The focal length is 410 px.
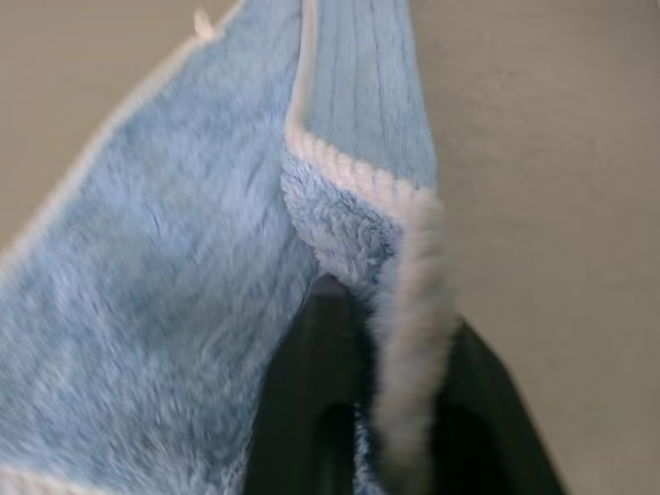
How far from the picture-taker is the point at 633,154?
18.7cm

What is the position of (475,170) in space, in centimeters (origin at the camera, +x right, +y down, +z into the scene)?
(6.5, -3.5, 18.0)

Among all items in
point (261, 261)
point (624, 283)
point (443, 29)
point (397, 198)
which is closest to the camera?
point (397, 198)

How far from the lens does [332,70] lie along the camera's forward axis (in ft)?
0.47

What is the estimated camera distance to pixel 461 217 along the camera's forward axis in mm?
164

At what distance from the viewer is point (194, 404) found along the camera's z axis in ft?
0.26

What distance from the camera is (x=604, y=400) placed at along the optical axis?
0.12 meters

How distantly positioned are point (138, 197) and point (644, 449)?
0.16 metres

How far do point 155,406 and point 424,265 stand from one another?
0.194 feet

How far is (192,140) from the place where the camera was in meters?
0.13

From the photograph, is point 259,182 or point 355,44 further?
point 355,44

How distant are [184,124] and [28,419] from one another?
0.302 feet

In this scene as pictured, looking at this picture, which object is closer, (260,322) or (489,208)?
(260,322)

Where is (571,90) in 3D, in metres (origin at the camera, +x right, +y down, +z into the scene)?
(0.131, -0.087, 0.219)

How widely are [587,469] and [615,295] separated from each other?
2.49 inches

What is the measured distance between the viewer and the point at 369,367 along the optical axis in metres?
0.07

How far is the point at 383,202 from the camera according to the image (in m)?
0.07
